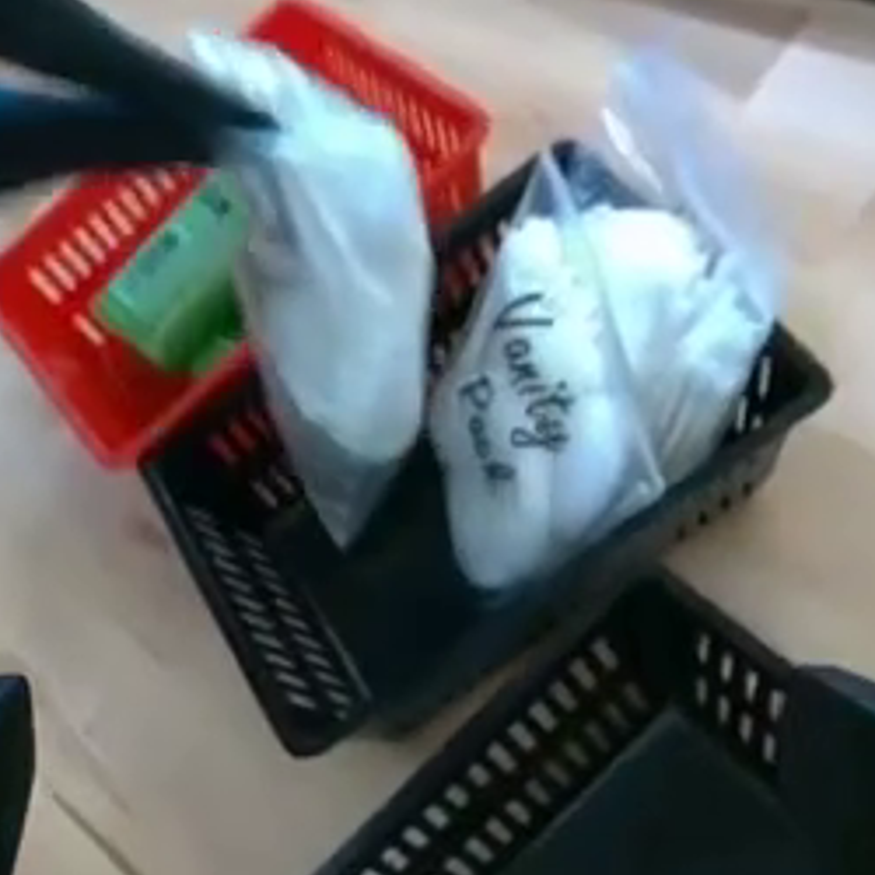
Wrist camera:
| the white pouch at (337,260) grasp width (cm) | 4.3 |
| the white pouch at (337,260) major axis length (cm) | 10.2 |
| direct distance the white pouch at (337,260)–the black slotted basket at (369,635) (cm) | 13.2 |
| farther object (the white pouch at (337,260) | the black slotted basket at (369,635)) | black slotted basket |
